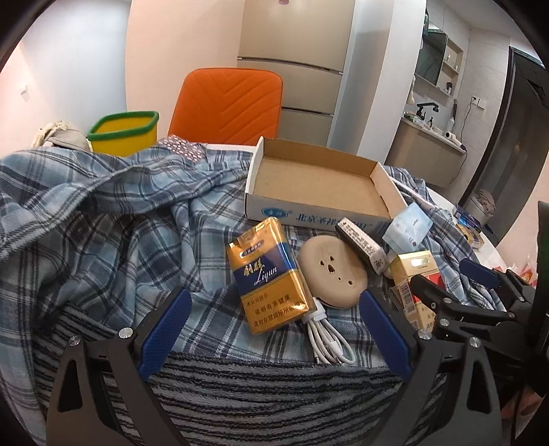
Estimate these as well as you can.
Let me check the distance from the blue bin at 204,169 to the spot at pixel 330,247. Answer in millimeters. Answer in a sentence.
The camera can't see the blue bin from here.
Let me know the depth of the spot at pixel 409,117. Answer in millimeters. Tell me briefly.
Estimated at 1034 millimeters.
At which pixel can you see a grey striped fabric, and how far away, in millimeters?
268,394, 98 millimeters
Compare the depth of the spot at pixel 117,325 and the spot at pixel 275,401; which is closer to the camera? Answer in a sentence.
That would be the spot at pixel 275,401.
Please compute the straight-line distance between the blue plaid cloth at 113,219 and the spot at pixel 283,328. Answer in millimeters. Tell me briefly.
Estimated: 220 millimeters.
